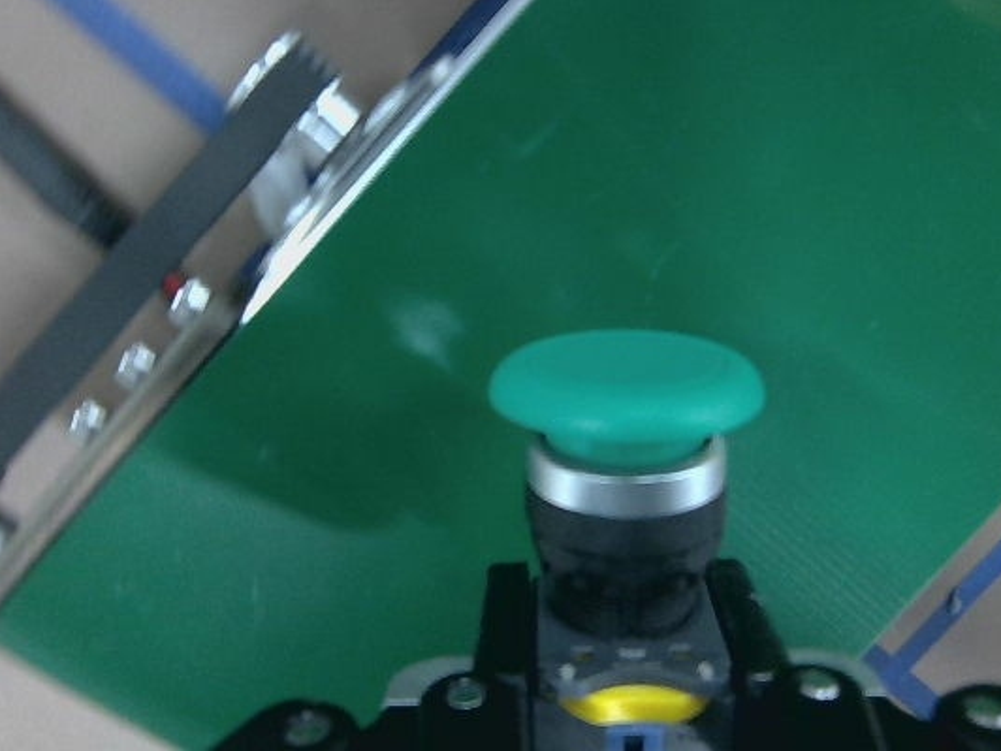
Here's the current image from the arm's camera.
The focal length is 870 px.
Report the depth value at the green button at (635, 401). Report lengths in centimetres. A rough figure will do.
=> It's 12 centimetres away.
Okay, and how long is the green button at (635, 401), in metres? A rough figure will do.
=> My estimate is 0.04 metres.
